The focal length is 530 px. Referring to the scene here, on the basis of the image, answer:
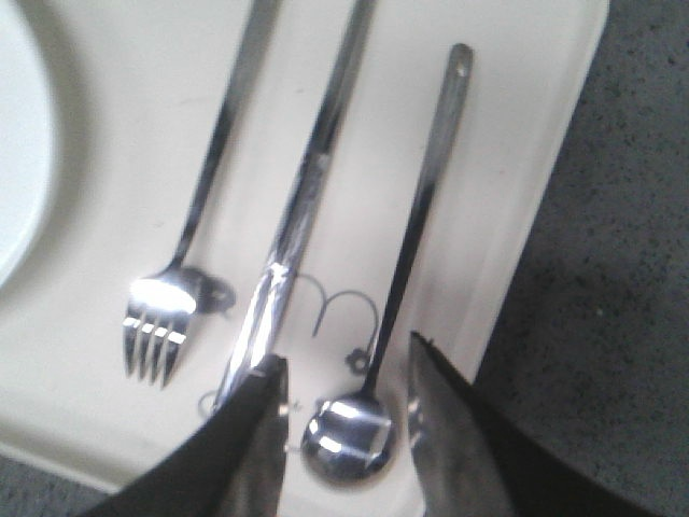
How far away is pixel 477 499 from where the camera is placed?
69 mm

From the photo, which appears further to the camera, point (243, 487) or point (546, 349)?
point (546, 349)

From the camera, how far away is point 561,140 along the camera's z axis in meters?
0.199

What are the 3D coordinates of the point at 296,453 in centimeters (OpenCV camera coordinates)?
(-1.8, 8.4, 21.4)

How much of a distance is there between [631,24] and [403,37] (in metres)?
0.088

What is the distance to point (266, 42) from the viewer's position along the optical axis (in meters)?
0.210

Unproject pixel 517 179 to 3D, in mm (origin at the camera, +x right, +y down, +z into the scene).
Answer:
(69, -26, 207)

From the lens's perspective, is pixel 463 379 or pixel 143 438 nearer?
pixel 463 379

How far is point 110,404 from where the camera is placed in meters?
0.217

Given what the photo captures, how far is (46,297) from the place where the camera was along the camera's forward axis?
0.216m

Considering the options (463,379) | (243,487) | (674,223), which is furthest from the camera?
(674,223)

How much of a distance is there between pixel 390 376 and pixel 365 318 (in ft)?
0.082

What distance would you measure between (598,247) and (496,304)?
1.79 inches

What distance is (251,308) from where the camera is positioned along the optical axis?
0.213 metres

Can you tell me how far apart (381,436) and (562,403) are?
0.073 m

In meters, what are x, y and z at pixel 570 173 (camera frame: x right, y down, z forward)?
(0.090, -0.028, 0.209)

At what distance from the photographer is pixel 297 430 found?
214 mm

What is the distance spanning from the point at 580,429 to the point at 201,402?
0.152m

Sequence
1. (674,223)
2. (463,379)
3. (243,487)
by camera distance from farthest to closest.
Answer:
(674,223) > (463,379) > (243,487)

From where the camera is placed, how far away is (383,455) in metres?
0.212

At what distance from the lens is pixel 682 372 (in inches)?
8.26

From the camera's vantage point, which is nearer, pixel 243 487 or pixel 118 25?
pixel 243 487

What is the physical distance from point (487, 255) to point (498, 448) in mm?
140
